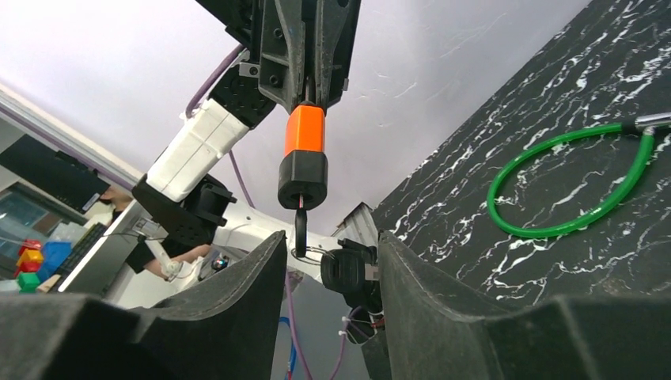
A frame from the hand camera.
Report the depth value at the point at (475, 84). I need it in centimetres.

79.5cm

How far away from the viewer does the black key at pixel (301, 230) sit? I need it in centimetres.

16.9cm

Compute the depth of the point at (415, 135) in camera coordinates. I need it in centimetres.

83.2cm

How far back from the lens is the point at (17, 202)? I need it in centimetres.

271.8cm

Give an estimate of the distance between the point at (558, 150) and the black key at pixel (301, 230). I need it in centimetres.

54.8cm

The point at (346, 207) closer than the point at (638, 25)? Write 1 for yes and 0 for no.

0

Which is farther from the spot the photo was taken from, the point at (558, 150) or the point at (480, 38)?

the point at (480, 38)

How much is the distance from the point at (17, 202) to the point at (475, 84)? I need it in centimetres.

347.4cm

